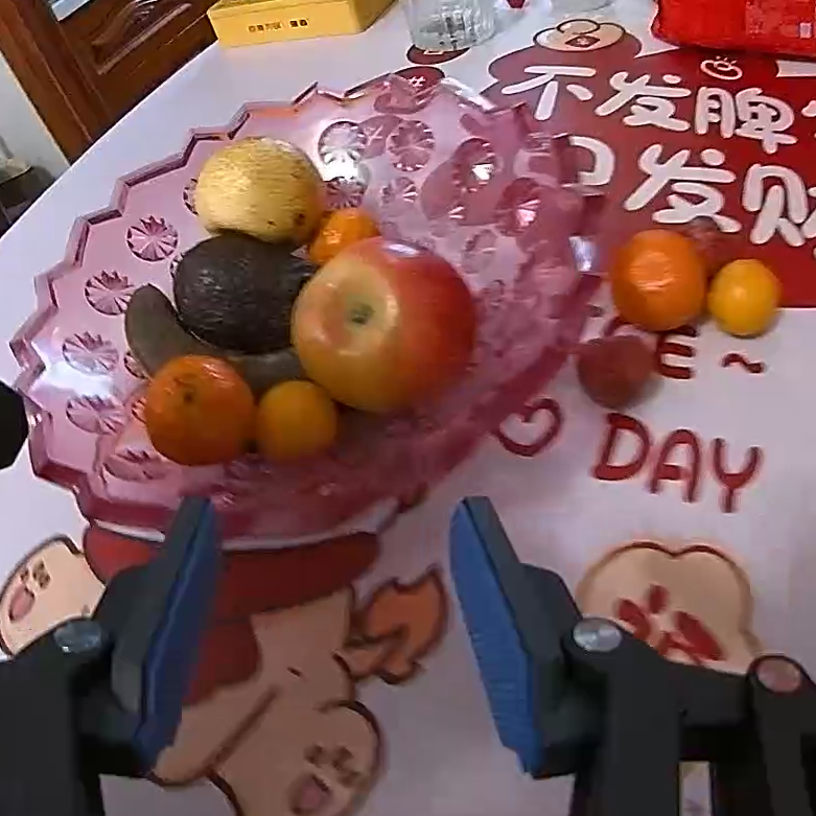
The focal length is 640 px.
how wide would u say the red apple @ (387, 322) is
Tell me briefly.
Something like 6.6 centimetres.

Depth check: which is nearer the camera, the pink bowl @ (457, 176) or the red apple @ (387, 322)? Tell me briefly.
That would be the red apple.

